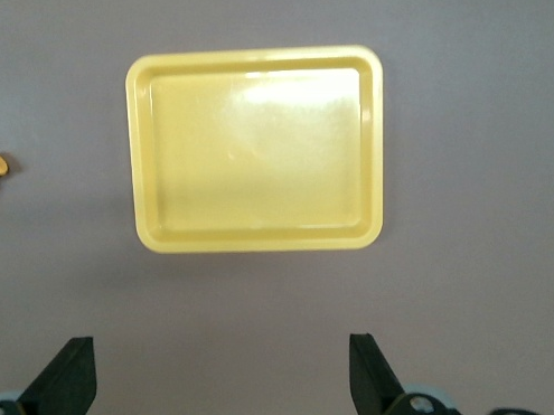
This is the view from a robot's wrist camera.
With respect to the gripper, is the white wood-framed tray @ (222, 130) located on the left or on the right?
I can't see the white wood-framed tray here.
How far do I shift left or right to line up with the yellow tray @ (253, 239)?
Around 0.7 inches to the right.
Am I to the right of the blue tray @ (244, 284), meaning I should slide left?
I'd need a view that shows the blue tray, and this one doesn't.
